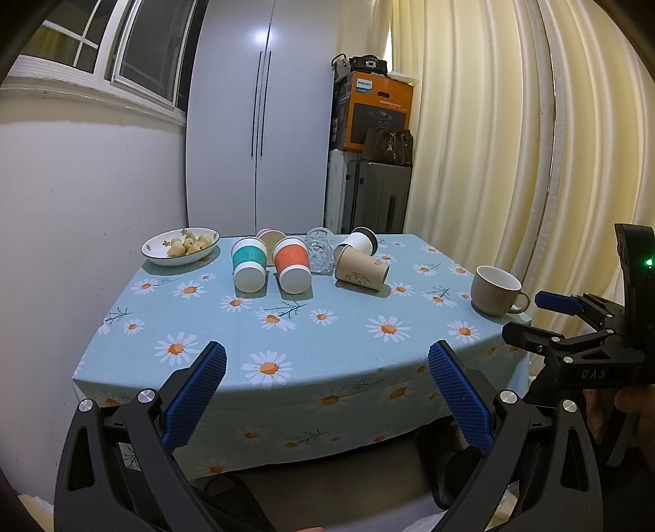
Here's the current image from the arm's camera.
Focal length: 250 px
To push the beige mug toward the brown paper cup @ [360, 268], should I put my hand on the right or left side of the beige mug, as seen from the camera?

right

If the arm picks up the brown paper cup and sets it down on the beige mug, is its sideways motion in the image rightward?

yes

